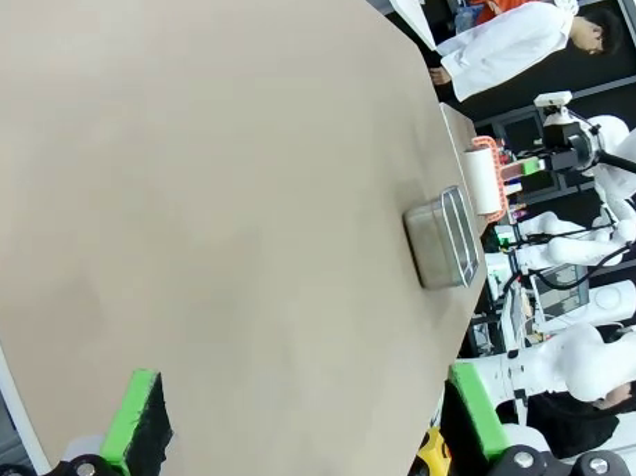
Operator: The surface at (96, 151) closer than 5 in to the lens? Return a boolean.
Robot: false
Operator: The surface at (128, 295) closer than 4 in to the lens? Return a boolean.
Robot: false
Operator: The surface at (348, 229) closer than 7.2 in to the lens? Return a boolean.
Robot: false
